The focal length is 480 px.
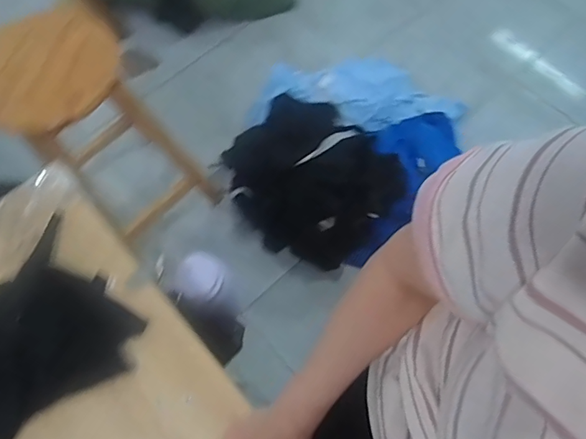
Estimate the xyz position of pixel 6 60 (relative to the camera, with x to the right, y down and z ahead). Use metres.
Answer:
(-0.489, -0.271, 0.810)

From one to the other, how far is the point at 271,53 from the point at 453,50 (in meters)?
0.616

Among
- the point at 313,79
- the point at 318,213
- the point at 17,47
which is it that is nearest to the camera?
the point at 17,47

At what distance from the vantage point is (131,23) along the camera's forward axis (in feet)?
5.257

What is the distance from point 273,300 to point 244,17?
3.167 feet

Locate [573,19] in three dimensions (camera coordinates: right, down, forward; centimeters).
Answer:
(102.3, -72.8, 173.0)

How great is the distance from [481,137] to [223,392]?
1.436 meters

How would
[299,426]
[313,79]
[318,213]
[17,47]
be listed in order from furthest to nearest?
[313,79]
[318,213]
[17,47]
[299,426]

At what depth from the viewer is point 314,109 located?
1.311 meters

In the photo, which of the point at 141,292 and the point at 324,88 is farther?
the point at 324,88

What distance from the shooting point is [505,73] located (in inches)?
61.86

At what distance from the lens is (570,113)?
4.986 feet

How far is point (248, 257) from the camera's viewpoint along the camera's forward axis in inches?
53.81

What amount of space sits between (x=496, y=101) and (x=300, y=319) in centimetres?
99.2

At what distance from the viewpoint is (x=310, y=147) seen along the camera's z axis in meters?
1.275

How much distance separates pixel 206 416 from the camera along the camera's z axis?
1.688ft

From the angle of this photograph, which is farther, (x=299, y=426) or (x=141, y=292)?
(x=141, y=292)

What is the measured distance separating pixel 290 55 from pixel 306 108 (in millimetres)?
465

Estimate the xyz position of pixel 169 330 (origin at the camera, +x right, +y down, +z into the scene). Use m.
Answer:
(-0.142, 0.128, 0.546)

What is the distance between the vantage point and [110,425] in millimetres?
513

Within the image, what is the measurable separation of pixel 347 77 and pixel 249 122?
1.062 ft

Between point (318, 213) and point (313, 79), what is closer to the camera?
point (318, 213)

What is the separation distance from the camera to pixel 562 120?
153.9 cm
